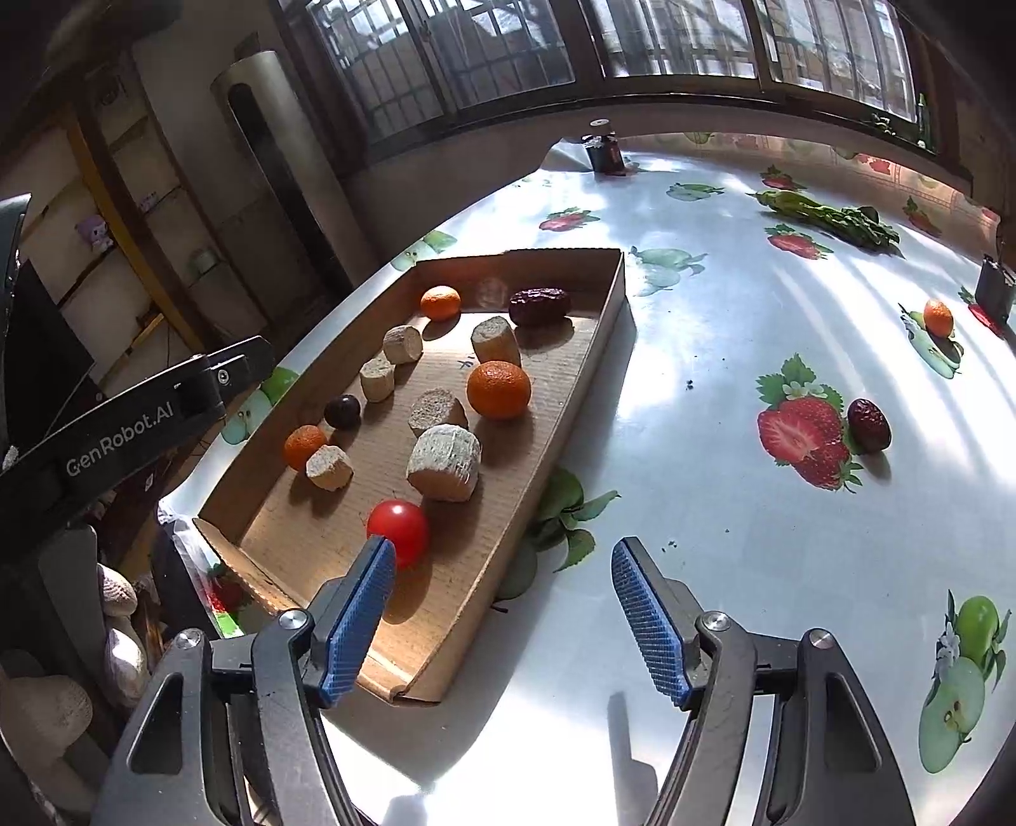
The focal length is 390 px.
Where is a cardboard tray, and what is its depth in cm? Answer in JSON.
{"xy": [287, 534], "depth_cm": 21.6}
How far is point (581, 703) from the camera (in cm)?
12.2
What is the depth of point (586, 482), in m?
0.185
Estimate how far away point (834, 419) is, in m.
0.157
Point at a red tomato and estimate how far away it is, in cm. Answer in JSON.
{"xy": [397, 520], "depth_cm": 16.7}
